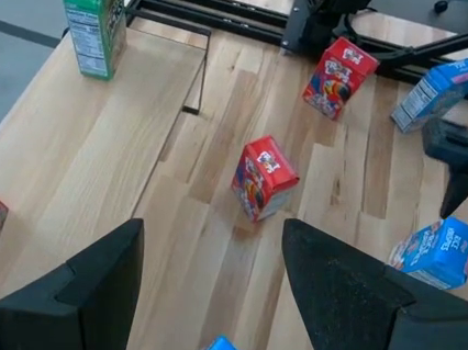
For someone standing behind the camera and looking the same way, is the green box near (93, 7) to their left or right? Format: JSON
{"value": "left"}
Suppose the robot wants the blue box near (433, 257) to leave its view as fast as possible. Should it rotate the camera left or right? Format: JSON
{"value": "left"}
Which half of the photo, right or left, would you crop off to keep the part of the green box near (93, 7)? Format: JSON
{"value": "right"}
